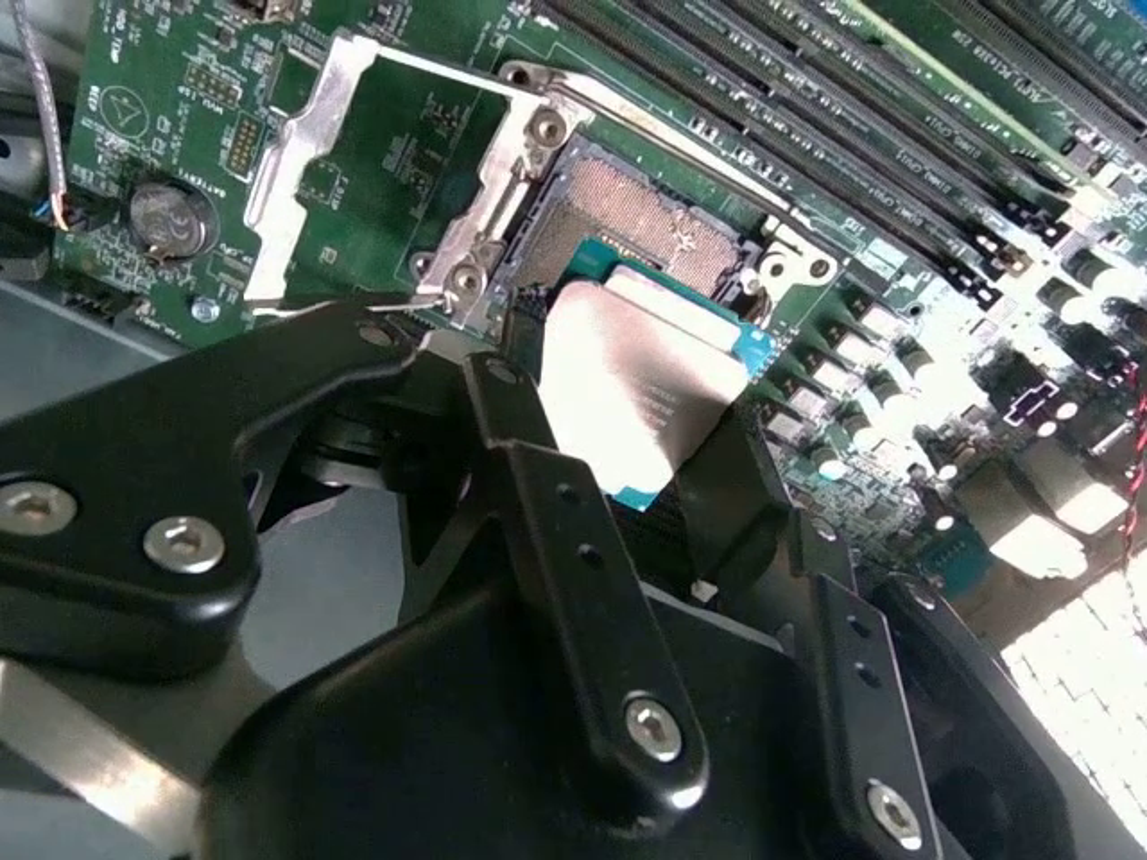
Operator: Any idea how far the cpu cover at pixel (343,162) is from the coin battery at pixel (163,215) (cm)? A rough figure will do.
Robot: 5
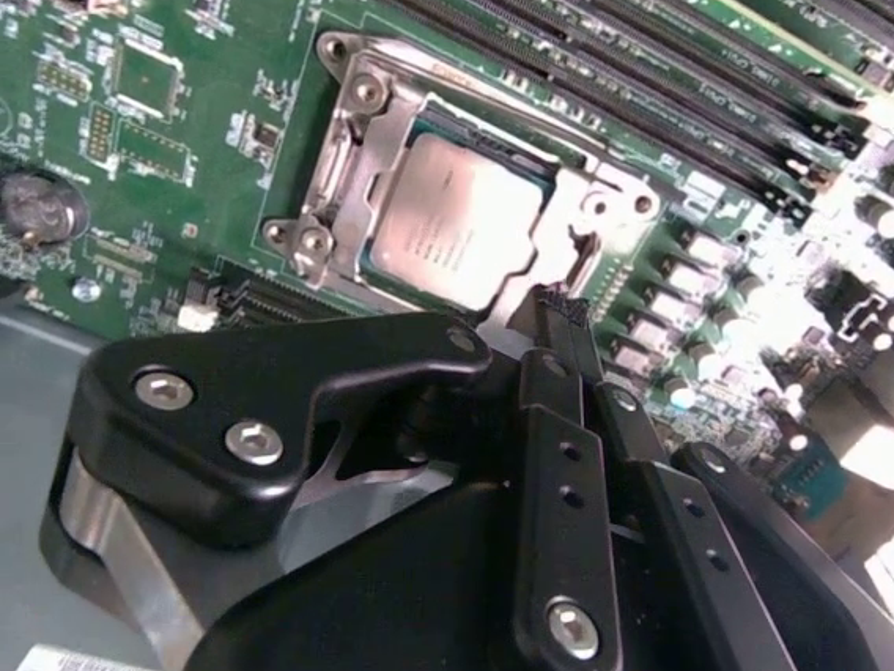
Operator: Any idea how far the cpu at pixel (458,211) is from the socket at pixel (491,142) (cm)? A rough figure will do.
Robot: 2
